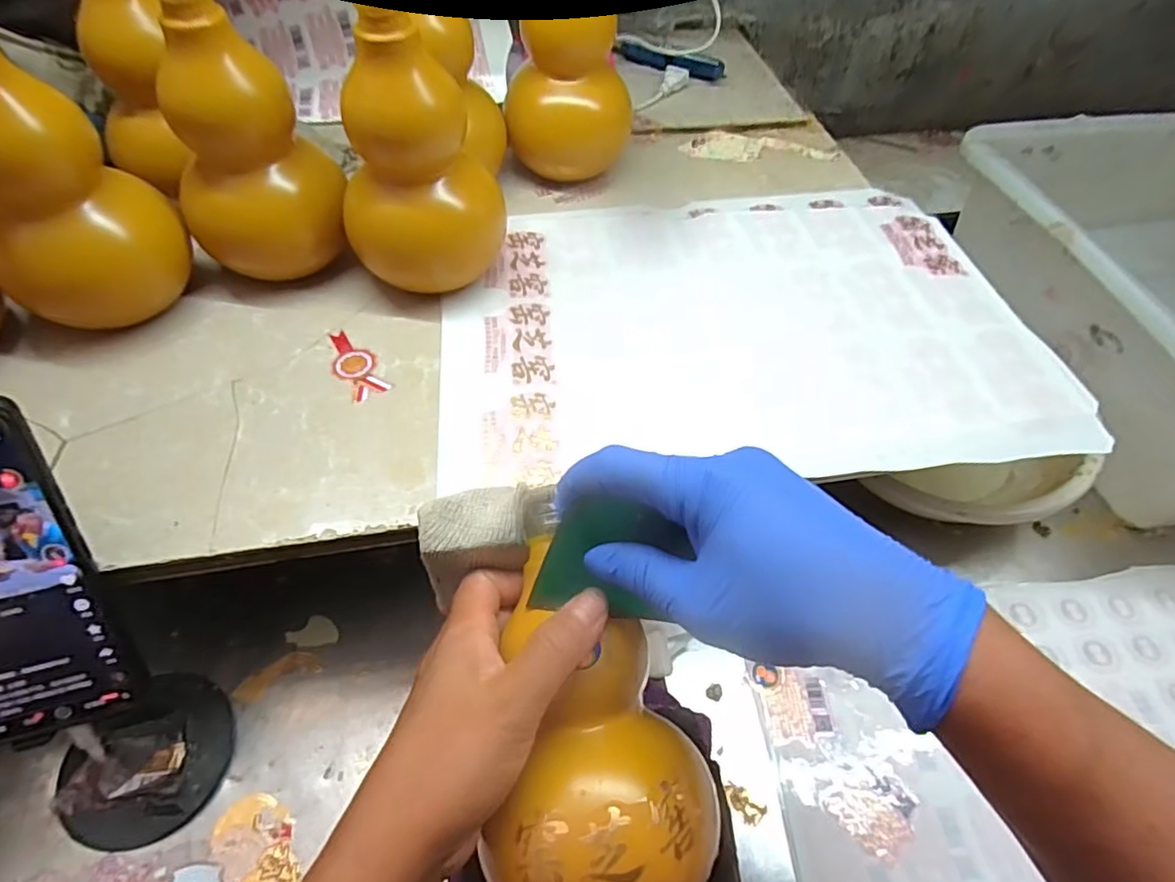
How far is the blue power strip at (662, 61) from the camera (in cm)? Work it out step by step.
Opposite edges: (614, 47), (724, 72)
True size ≈ 11.1 cm
Size in pixels = sqrt((724 - 614)^2 + (72 - 47)^2) = 113 px
Focal length ≈ 610 px
Depth = focal length * true size / size in pixels = 610 * 11.1 / 113 = 59.9 cm
